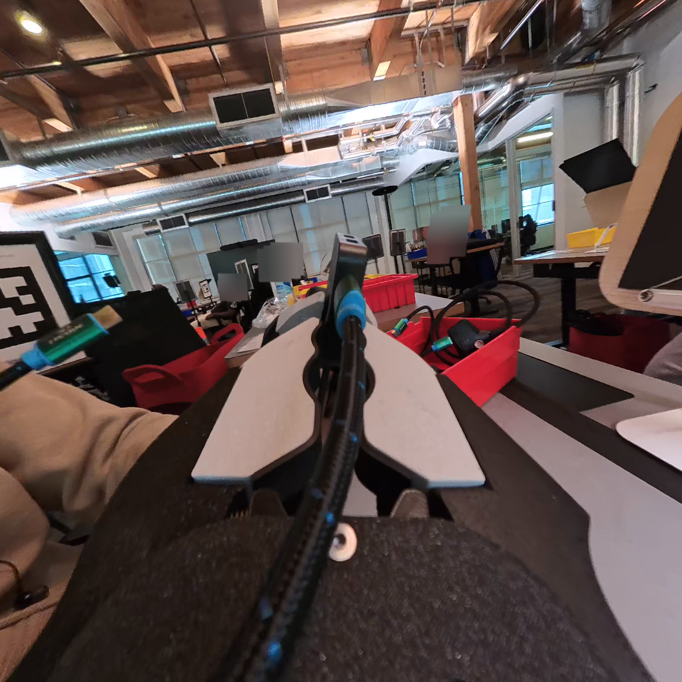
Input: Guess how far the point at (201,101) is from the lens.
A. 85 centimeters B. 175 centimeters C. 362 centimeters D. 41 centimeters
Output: C
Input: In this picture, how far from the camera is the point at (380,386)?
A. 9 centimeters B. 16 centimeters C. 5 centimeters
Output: A
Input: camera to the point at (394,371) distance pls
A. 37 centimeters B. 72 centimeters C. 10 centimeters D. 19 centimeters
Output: C
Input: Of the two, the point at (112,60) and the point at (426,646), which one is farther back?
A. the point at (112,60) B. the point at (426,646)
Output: A
